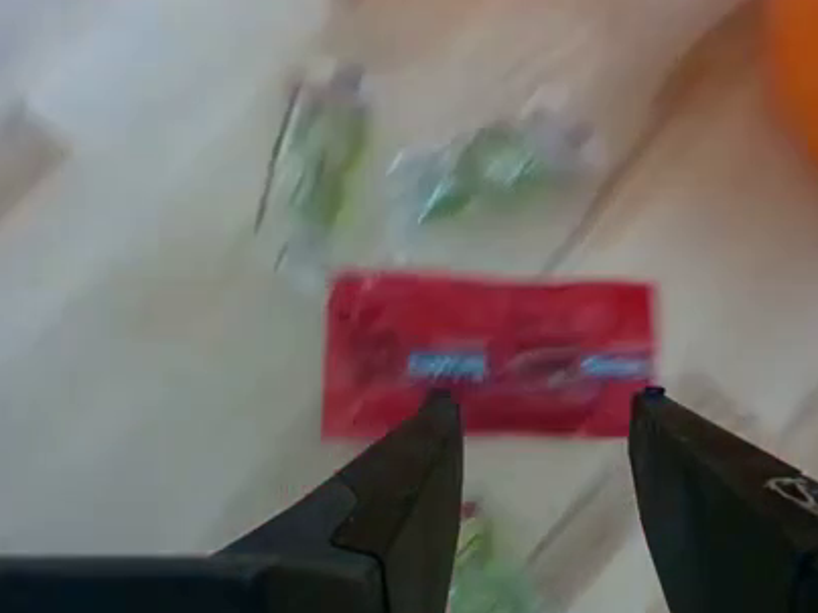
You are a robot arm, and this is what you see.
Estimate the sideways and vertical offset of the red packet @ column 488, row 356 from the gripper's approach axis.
1.1 cm to the left; 3.6 cm down
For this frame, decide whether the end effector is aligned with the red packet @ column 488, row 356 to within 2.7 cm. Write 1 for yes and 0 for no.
0
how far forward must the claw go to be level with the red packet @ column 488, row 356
10.4 cm
